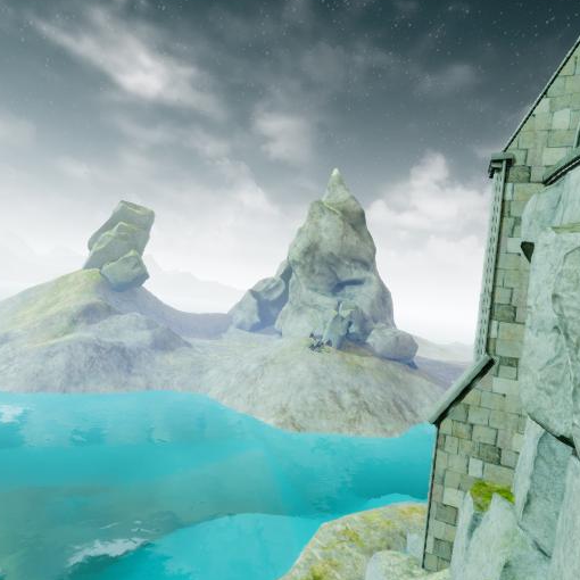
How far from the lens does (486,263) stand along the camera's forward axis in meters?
8.70

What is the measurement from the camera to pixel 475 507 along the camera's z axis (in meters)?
6.41

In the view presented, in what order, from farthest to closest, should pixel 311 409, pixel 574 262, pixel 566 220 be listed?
1. pixel 311 409
2. pixel 566 220
3. pixel 574 262

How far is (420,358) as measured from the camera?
6431cm

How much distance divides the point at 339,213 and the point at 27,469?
153 feet

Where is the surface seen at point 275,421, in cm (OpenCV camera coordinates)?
(-125, 1202, 3315)

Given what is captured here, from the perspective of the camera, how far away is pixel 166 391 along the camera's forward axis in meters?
40.2

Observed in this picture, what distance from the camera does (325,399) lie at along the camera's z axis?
35238 mm

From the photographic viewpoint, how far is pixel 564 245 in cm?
417

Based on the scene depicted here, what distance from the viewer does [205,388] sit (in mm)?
40869

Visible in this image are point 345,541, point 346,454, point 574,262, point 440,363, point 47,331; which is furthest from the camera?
point 440,363

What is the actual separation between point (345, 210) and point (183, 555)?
4820cm

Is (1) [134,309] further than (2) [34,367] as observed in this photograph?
Yes

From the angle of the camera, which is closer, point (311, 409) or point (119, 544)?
point (119, 544)

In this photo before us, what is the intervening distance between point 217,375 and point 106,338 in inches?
534

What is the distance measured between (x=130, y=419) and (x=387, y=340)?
29965 millimetres

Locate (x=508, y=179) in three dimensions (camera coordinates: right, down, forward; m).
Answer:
(5.22, -2.63, 8.53)

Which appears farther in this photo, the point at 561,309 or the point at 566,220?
the point at 566,220

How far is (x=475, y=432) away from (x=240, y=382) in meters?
32.7

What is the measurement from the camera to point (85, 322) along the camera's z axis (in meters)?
44.9

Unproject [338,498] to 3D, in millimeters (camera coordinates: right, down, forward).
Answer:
(3595, 15417, 26619)

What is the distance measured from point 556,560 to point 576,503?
0.92 meters

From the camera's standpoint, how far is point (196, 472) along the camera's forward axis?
28.3m
